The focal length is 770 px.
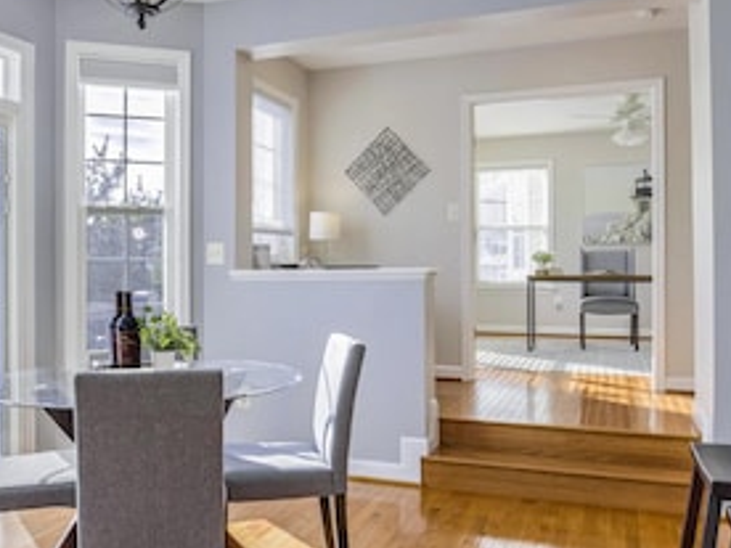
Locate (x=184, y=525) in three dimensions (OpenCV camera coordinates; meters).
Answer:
(-0.50, 0.68, 2.03)

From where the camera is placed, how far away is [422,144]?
599 centimetres

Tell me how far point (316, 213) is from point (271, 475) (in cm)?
378

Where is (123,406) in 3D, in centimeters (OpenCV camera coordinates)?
(-64, 35, 195)

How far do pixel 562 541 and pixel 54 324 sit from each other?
274 centimetres

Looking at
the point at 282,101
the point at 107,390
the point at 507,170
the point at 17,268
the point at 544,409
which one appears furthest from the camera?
the point at 507,170

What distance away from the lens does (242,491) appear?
99.8 inches

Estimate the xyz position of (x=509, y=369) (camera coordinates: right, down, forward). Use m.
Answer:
(1.12, 0.76, 6.27)

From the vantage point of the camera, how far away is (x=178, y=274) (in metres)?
4.32

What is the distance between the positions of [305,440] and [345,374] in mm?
1664

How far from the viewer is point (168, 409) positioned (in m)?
1.98

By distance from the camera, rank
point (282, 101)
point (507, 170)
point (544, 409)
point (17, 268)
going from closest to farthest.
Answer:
point (17, 268)
point (544, 409)
point (282, 101)
point (507, 170)

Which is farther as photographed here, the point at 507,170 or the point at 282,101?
the point at 507,170

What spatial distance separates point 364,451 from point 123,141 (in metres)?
2.19

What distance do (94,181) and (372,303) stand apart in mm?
1681

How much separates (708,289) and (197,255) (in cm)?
262

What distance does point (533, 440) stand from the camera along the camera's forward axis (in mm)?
4138

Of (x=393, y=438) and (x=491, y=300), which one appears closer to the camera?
(x=393, y=438)

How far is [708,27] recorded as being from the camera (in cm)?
353

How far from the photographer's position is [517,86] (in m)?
5.80

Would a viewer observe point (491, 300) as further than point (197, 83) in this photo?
Yes

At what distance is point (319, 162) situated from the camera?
629cm

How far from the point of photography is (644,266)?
8.49 metres
